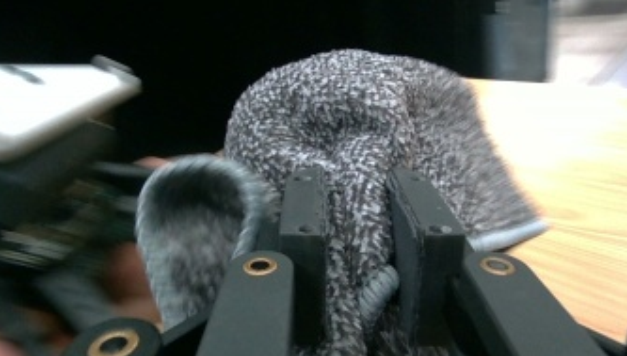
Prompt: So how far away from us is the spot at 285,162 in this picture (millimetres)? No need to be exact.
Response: About 107mm.

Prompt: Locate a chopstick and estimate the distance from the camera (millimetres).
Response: This image doesn't seem to have a chopstick in it.

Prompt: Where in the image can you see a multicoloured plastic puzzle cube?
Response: I can't spot any multicoloured plastic puzzle cube.

